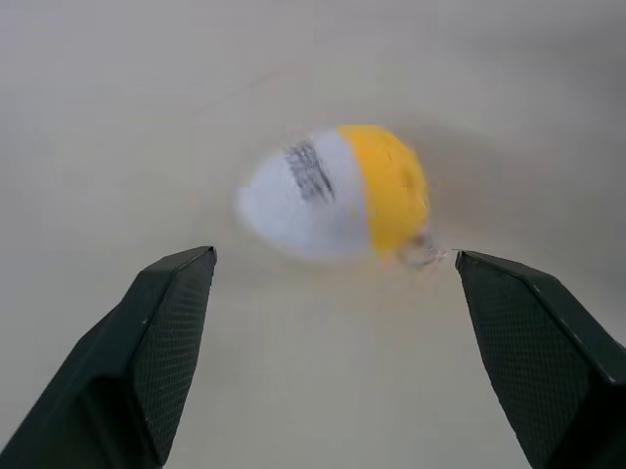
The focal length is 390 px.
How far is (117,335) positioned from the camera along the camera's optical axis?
0.06 metres

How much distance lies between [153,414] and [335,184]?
113mm

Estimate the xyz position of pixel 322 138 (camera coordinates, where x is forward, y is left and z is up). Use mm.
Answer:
(166, -4, 42)

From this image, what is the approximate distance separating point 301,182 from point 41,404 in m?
0.11

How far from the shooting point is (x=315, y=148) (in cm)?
15.8

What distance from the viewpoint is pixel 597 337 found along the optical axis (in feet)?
0.20

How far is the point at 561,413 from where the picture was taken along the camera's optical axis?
0.06m

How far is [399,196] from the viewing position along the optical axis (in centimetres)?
16.0

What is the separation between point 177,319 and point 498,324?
2.64 inches

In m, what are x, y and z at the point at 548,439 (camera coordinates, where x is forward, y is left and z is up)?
(0.066, -0.041, -0.035)

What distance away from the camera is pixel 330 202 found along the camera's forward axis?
0.16 m

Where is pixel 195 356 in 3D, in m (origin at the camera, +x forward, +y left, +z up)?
(0.089, 0.027, -0.028)

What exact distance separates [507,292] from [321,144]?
10.2 cm

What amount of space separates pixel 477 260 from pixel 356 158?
73 mm

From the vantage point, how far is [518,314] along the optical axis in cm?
7.5

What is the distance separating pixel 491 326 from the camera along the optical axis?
87 millimetres

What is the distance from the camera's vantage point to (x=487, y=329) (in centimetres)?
8.9

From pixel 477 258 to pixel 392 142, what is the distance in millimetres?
89
